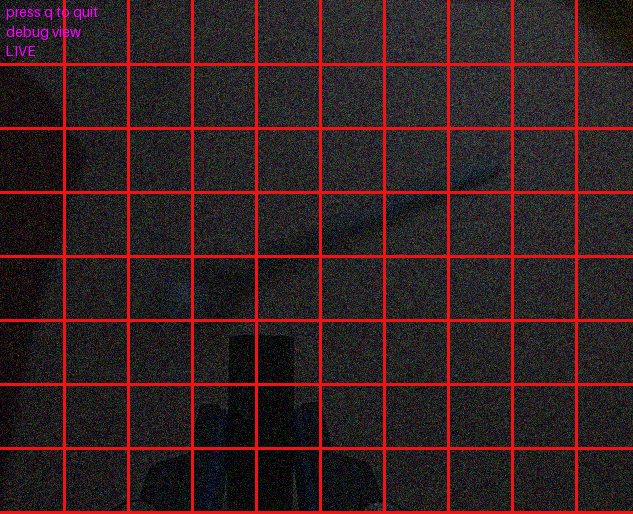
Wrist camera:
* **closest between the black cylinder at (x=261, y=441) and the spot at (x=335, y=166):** The black cylinder at (x=261, y=441)
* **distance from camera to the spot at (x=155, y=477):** 87 millimeters
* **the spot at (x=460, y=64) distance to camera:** 256 millimeters
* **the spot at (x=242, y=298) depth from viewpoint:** 210 millimeters
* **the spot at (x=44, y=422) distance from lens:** 194 millimeters
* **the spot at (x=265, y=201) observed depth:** 230 millimeters
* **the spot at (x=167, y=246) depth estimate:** 227 millimeters
